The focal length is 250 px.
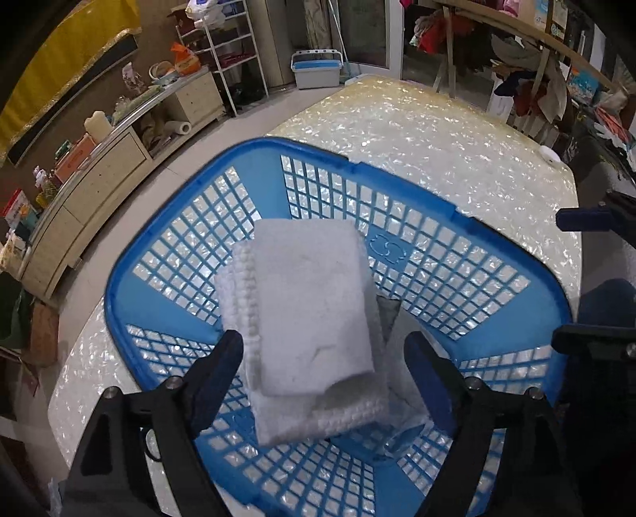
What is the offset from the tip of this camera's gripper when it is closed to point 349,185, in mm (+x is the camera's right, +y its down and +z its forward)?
(18, -85, 17)

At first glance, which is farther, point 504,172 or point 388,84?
point 388,84

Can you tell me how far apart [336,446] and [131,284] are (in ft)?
0.661

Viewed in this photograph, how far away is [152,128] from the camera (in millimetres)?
1064

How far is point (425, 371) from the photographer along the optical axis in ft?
0.278

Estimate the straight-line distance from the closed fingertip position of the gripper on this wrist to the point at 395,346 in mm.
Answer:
69

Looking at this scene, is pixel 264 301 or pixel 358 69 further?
pixel 358 69

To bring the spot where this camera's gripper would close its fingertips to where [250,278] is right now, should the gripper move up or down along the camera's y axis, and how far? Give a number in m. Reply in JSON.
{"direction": "up", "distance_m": 0.028}

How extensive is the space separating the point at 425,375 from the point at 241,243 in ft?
0.399

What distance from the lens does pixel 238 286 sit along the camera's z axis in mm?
131

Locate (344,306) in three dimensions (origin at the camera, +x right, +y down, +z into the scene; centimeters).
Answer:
(1.1, 2.0, 11.8)

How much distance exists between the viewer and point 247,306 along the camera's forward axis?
0.123 m

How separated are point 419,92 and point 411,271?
0.535m

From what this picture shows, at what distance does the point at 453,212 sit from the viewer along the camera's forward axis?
11.5cm

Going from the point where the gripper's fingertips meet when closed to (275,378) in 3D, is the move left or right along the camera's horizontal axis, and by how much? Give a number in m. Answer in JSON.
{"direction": "left", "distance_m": 0.021}

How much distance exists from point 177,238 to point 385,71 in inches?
77.62

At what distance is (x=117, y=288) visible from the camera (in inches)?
4.71

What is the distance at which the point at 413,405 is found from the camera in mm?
155

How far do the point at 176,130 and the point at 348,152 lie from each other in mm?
1367

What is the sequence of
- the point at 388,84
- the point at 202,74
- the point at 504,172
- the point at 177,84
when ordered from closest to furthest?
the point at 504,172 < the point at 388,84 < the point at 177,84 < the point at 202,74

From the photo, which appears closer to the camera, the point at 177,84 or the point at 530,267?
the point at 530,267

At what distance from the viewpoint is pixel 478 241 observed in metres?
0.112

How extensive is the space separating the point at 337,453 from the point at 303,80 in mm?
1856

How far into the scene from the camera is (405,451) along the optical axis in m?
0.154

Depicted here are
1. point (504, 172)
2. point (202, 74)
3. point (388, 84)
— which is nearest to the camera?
point (504, 172)

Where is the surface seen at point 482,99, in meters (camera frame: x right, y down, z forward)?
(1.288, -1.332, 1.276)

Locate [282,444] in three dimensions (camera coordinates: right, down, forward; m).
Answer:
(-0.020, 0.093, 0.101)
